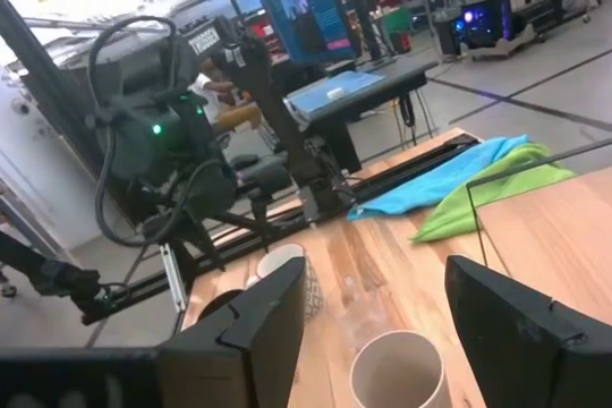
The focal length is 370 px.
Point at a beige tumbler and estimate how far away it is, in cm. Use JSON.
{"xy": [399, 380], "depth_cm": 36.7}
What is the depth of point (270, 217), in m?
0.976
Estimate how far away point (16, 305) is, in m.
3.595
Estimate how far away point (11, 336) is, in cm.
305.5
